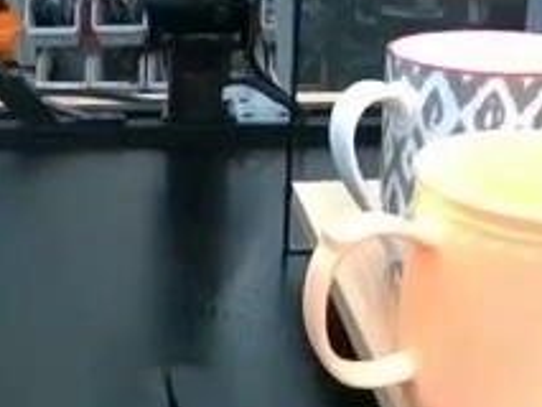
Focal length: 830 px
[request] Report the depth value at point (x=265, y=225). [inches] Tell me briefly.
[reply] Estimated at 23 inches.
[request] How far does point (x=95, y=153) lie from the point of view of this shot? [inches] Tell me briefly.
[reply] 28 inches.
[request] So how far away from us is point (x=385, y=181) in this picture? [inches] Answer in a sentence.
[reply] It's roughly 15 inches from the lens.
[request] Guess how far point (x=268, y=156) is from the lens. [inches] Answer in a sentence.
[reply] That's 29 inches.
